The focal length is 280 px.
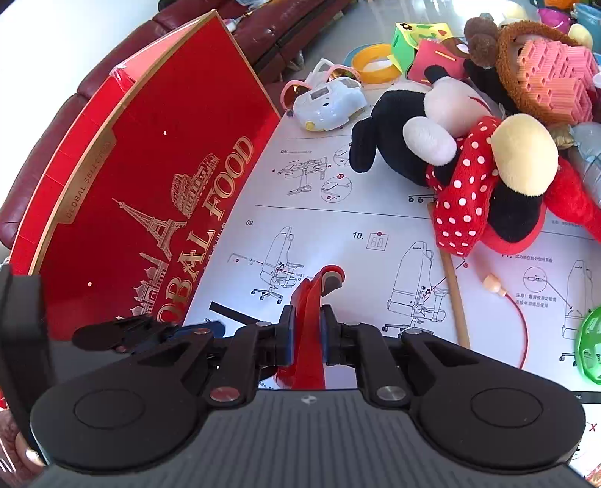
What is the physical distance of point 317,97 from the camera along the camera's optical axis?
0.324 m

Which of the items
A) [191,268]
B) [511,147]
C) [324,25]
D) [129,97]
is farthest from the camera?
[324,25]

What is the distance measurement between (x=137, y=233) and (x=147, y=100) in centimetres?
13.4

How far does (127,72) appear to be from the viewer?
0.370m

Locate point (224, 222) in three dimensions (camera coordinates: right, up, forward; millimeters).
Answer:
(-100, 28, 364)

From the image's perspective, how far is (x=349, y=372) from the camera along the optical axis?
193 millimetres

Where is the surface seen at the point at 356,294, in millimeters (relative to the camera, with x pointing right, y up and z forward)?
(47, -42, 233)

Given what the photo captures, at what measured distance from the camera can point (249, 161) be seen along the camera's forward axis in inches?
15.01

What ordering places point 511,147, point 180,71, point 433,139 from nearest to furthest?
point 511,147
point 433,139
point 180,71

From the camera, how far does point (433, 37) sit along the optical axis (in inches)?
10.17

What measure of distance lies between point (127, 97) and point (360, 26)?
6.579 feet

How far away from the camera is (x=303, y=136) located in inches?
14.27

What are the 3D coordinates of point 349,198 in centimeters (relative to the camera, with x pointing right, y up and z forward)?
(4.9, 4.6, 28.1)

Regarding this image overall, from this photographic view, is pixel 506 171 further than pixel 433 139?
No

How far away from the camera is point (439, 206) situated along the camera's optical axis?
0.160m

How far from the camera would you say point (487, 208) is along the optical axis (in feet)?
0.458

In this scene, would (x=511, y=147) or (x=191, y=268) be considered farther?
(x=191, y=268)

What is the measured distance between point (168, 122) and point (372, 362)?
0.292 meters

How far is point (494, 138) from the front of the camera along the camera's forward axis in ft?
0.390

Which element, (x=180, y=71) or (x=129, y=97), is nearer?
(x=129, y=97)

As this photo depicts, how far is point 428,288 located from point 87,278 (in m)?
0.297

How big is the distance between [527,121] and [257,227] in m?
0.279

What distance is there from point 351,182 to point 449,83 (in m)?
0.146
